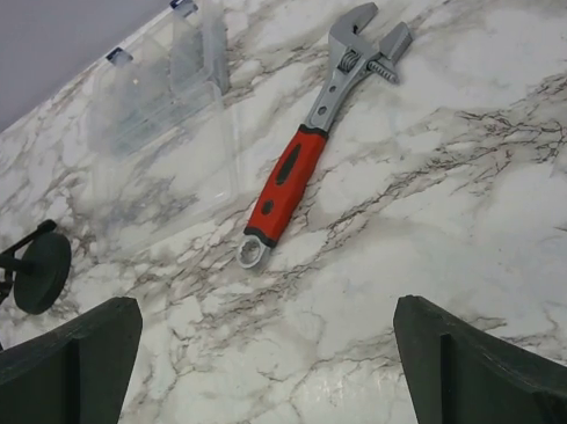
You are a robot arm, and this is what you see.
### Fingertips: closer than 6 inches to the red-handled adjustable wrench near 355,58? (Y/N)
N

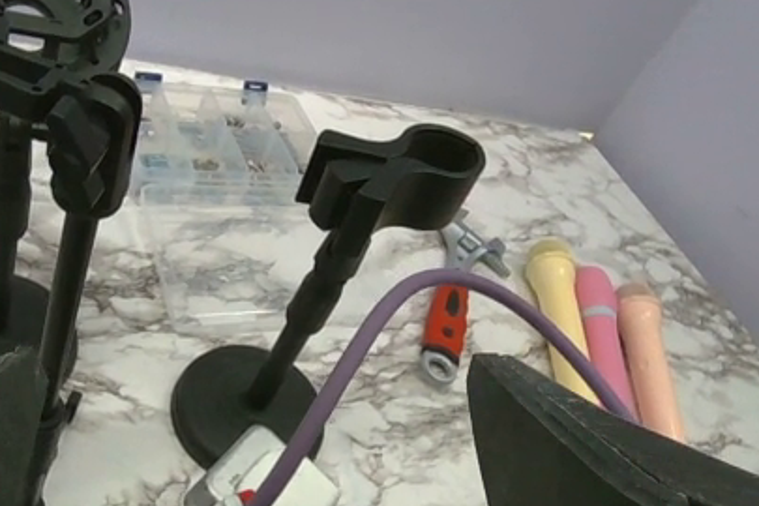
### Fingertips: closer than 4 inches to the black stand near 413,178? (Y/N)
N

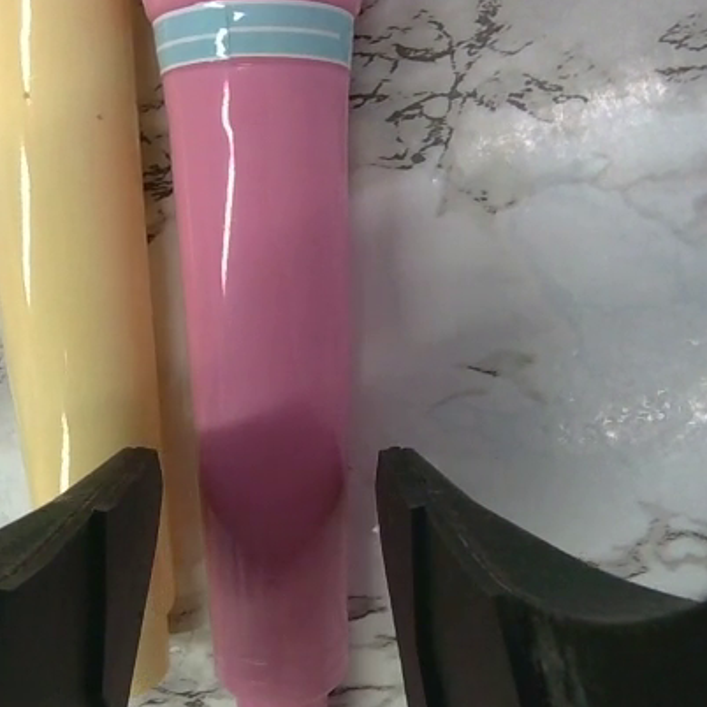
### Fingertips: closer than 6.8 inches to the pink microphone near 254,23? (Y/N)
Y

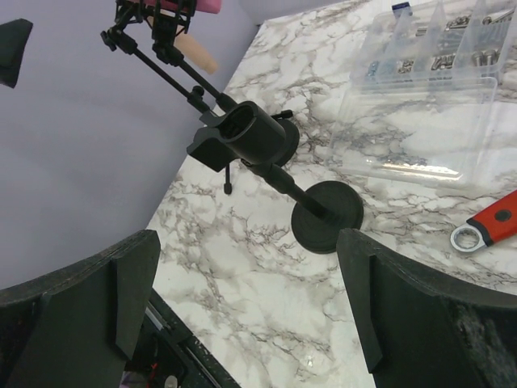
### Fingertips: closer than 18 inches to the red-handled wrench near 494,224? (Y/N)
Y

